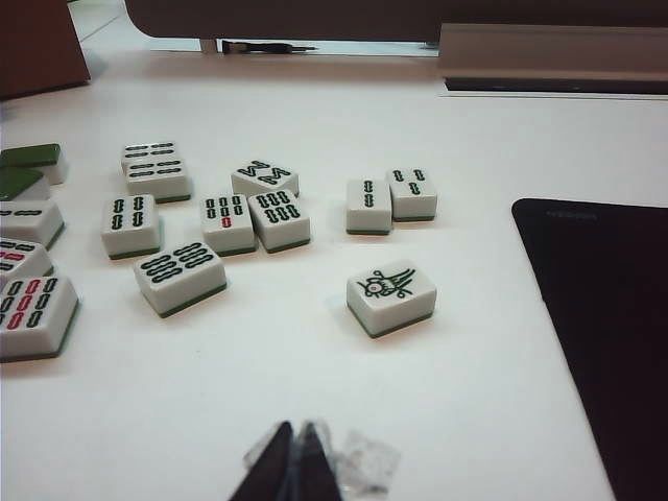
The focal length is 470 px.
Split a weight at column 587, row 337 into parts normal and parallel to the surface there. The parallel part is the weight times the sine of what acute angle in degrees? 0 deg
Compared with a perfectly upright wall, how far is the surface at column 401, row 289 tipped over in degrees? 89 deg
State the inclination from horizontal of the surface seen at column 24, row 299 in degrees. 0 deg
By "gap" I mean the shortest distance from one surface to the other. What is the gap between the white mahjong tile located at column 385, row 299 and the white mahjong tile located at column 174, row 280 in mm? 76 millimeters
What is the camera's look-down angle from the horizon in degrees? 38 deg
